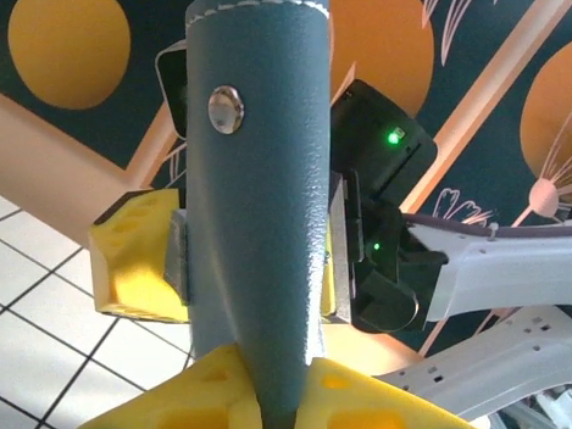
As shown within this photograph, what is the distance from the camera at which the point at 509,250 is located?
0.359 metres

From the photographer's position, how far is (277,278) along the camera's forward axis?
0.223ft

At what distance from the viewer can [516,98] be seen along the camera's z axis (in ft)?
2.248

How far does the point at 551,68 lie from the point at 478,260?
18.31 inches

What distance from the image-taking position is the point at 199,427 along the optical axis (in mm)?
69

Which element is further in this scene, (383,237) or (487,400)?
(487,400)

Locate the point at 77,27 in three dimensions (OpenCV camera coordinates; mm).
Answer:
(-294, -264, 657)

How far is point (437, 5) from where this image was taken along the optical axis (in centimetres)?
65.2

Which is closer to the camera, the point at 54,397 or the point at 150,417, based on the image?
the point at 150,417

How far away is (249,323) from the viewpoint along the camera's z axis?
0.231ft

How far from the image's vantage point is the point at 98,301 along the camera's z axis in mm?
171

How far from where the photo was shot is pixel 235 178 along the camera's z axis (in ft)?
0.218

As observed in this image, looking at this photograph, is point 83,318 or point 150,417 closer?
point 150,417

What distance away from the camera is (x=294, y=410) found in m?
0.072

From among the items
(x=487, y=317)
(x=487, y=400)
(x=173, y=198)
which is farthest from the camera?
(x=487, y=317)

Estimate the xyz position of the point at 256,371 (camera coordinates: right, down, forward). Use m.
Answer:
(-0.004, 0.023, 0.071)

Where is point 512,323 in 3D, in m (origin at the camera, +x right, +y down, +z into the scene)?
(0.198, 0.095, 0.432)

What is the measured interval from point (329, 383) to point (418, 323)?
10.96 inches

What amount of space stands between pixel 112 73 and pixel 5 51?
0.521 ft

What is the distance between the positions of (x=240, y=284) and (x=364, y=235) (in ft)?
0.823

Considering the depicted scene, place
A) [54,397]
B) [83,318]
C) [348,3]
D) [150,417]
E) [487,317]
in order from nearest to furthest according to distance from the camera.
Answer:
[150,417] < [54,397] < [83,318] < [348,3] < [487,317]

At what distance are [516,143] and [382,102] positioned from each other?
504mm

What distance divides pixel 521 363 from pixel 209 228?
0.408 m
